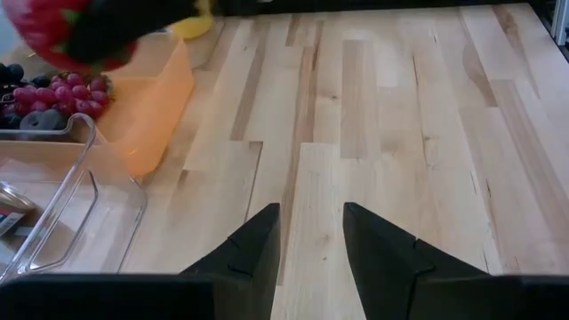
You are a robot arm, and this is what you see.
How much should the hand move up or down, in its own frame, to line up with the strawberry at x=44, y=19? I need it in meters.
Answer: It's 0.076 m up in the gripper's frame.
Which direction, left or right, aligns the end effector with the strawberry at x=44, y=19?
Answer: Left, no doubt.
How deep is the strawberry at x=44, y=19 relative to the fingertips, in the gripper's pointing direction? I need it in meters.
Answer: Around 0.077 m to go.
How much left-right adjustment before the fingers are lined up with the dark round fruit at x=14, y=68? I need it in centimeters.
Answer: Around 35.1 cm left.
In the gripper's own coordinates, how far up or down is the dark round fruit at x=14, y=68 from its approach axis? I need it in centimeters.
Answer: Move the gripper 4.5 cm up.
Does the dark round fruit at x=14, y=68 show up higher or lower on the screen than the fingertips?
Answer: In the image, the dark round fruit at x=14, y=68 appears higher than the fingertips.
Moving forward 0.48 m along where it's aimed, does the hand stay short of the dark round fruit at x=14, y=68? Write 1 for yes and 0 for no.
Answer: 0
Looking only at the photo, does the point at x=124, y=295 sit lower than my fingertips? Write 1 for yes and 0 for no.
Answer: 1.
